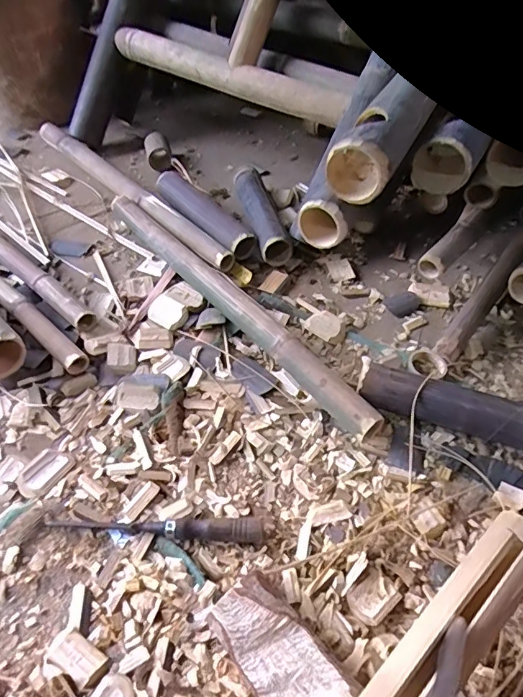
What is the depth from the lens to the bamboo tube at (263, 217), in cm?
89.9
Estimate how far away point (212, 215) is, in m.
0.881
